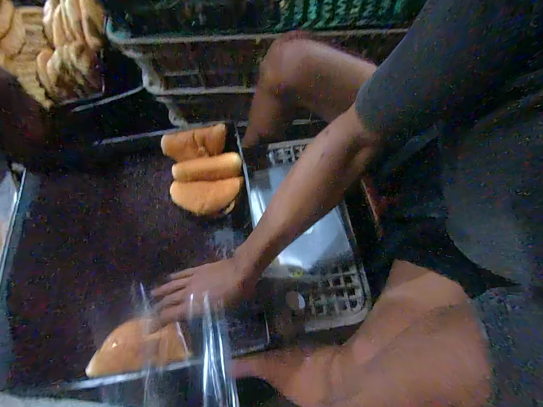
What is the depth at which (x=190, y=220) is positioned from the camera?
0.490m

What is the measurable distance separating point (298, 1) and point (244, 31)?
10.6cm

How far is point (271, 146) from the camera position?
570mm

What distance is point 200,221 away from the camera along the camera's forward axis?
49.3 centimetres

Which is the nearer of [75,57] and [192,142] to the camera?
[192,142]

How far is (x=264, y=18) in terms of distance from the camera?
0.420 meters

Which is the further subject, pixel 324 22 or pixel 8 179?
pixel 8 179

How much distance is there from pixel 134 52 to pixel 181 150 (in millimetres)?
207

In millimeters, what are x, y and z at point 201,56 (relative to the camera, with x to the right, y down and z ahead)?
(-144, -301, 482)

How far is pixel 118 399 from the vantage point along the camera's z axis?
1.366ft

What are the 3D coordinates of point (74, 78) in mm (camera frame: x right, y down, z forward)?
(-496, -315, 595)

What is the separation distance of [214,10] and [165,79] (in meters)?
0.193

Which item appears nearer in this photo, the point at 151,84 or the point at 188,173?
the point at 188,173

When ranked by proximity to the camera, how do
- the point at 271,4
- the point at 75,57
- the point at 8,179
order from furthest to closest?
1. the point at 75,57
2. the point at 8,179
3. the point at 271,4

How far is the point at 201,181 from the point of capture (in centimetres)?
49.3

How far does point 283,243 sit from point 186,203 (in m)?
0.248

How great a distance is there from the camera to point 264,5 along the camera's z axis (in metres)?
0.401

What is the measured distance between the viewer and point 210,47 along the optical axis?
0.460 m

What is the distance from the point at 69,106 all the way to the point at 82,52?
5.51 inches

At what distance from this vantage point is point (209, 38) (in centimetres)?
43.9

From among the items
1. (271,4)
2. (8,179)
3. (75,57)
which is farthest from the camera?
(75,57)

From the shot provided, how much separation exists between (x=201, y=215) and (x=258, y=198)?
0.417 feet

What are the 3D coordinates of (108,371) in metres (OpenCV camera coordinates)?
(-0.249, 0.258, 0.360)
